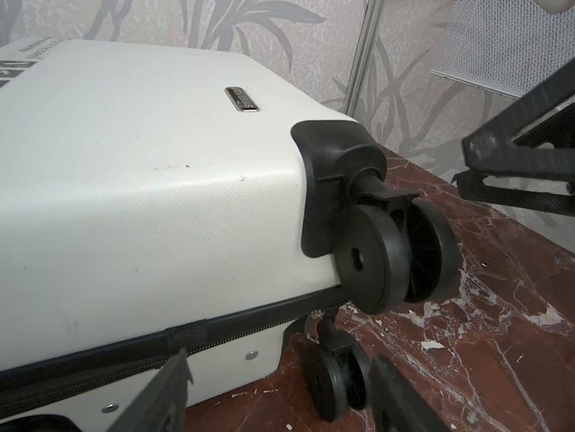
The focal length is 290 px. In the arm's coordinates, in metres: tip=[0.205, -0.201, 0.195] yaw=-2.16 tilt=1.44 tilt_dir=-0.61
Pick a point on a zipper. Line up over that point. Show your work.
Zipper: pixel (47, 363)
Where the gripper would land: below the picture
Error right in the picture: about -0.107 m
Error up in the picture: about 0.031 m
Picture right, in the arm's axes = (cos(yaw), sin(yaw)) = (cos(-2.16), sin(-2.16)) = (-0.556, -0.831)
Picture up, in the arm's axes = (-sin(yaw), cos(yaw)) = (0.831, -0.556)
Move = error right * picture right + error up * picture up = -0.107 * (-0.556, -0.831) + 0.031 * (0.831, -0.556) = (0.085, 0.072) m
Target = tip + move = (0.205, -0.201) + (0.085, 0.072) = (0.290, -0.129) m
Length of the move = sqrt(0.085^2 + 0.072^2) = 0.111 m
Lined up before moving (within 0.02 m)? 0.111 >= 0.02, so no
